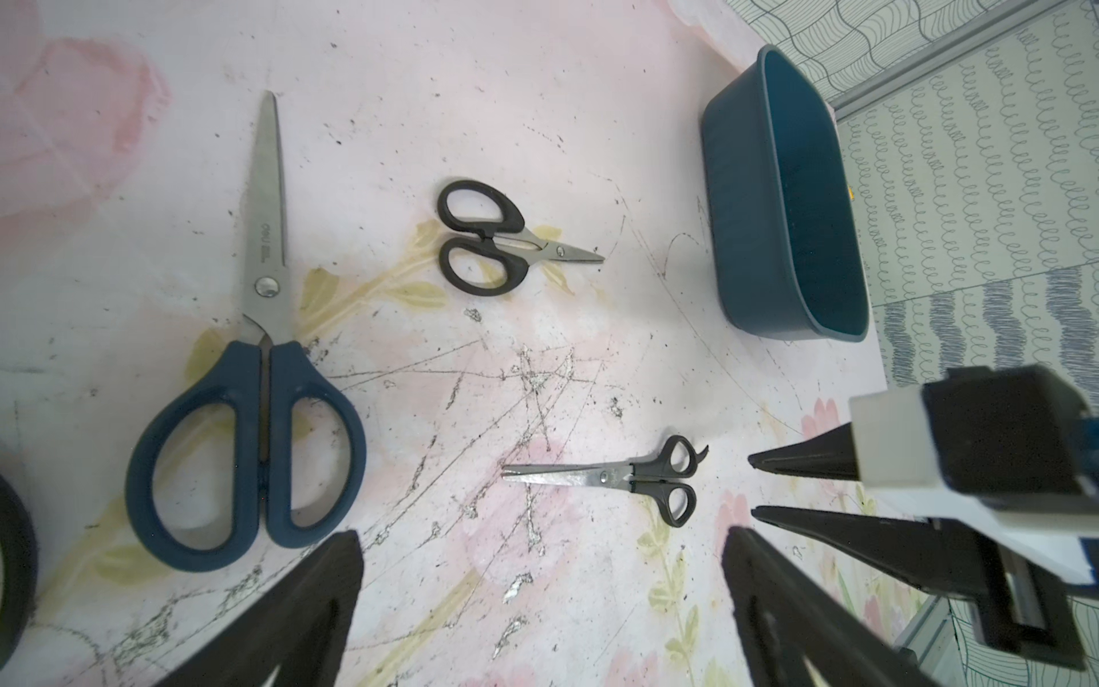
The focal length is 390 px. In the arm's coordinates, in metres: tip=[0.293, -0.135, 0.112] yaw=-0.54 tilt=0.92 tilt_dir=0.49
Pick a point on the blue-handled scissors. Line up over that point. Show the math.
Blue-handled scissors: at (257, 382)
Where the gripper would land: (422, 509)
Error right in the image ~ -0.067 m
Error up in the image ~ 0.045 m
Image right, in the arm's axes = (cos(yaw), sin(yaw)) = (cos(-0.54), sin(-0.54)) = (0.858, -0.514)
Image up, in the arm's axes = (-sin(yaw), cos(yaw)) = (0.514, 0.858)
Move = error right * image right + error up * image up = -0.067 * (0.858, -0.514) + 0.045 * (0.514, 0.858) = (-0.034, 0.073) m
New position = tip + move = (0.293, -0.135) + (-0.034, 0.073) = (0.259, -0.062) m
Length of the move = sqrt((-0.034)**2 + 0.073**2) = 0.081 m
Lined up to begin with (within 0.02 m)? 0.081 >= 0.02, so no
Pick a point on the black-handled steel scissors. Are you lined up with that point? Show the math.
Black-handled steel scissors: at (517, 259)
Where the gripper would land: (422, 509)
Error right in the image ~ 0.041 m
Error up in the image ~ 0.121 m
Image right, in the arm's axes = (cos(yaw), sin(yaw)) = (cos(-0.54), sin(-0.54)) = (0.858, -0.514)
Image up, in the arm's axes = (-sin(yaw), cos(yaw)) = (0.514, 0.858)
Move = error right * image right + error up * image up = 0.041 * (0.858, -0.514) + 0.121 * (0.514, 0.858) = (0.097, 0.083) m
New position = tip + move = (0.293, -0.135) + (0.097, 0.083) = (0.390, -0.052) m
Length of the move = sqrt(0.097**2 + 0.083**2) = 0.128 m
Lined up (within 0.02 m)? 0.128 >= 0.02, so no
